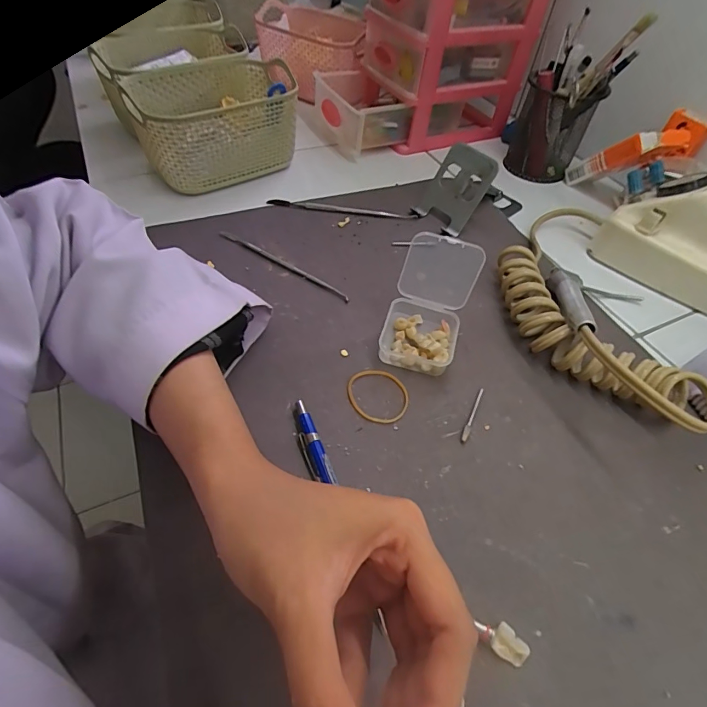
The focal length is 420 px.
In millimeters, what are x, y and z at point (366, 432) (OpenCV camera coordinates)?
(9, 54, 284)

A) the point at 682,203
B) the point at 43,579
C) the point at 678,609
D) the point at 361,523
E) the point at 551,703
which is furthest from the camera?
the point at 682,203

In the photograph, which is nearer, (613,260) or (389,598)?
(389,598)

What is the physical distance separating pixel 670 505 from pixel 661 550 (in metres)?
0.032

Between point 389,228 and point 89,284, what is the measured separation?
0.918 feet

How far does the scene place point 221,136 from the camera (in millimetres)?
401

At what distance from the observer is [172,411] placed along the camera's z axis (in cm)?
21.1

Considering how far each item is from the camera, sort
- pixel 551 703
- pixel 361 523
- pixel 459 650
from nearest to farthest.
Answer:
pixel 459 650, pixel 361 523, pixel 551 703

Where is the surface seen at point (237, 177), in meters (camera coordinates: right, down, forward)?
(-0.126, -0.192, 0.457)

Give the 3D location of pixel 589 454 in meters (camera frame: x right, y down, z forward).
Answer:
(0.161, 0.069, 0.286)

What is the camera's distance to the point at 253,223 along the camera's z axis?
41.9cm

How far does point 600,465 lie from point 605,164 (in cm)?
35.2

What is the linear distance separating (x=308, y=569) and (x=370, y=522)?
29 mm

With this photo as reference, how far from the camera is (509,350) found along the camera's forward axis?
1.110ft

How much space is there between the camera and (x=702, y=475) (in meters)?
0.276

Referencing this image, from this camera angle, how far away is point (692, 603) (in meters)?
0.233

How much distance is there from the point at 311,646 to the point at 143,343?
0.543ft

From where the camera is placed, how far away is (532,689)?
0.203m

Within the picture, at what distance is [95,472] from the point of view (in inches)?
16.86

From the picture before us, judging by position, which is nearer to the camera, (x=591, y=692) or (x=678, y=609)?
(x=591, y=692)

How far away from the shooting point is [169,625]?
21.5 cm

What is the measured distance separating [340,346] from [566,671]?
0.757ft

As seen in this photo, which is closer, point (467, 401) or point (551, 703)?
point (551, 703)
